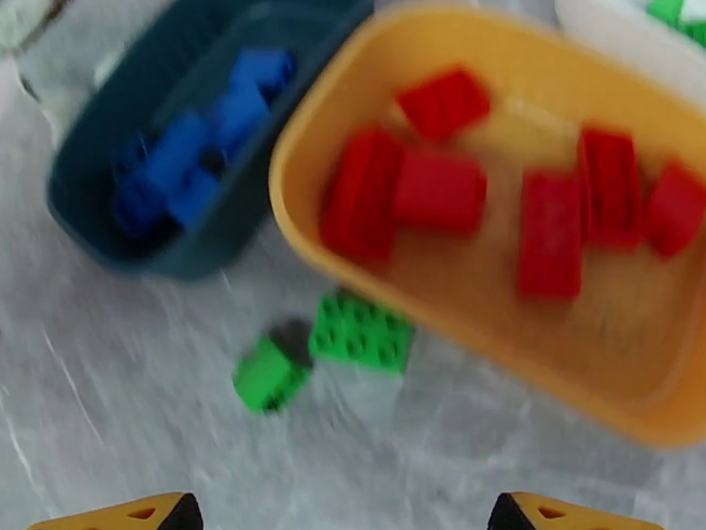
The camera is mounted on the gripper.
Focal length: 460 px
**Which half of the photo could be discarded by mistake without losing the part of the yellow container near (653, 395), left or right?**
left

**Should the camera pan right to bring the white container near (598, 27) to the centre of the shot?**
yes

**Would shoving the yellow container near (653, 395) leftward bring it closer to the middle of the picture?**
yes

